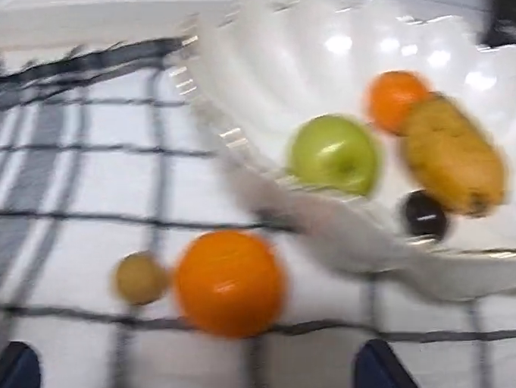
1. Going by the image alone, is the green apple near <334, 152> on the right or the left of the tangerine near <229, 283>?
right
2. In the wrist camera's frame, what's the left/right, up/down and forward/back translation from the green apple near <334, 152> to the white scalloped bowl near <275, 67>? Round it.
left by 1 cm, then up by 8 cm, then forward by 11 cm
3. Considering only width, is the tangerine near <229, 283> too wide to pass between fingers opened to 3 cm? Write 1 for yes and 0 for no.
1
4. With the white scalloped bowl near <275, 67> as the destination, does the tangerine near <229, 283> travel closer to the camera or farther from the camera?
farther
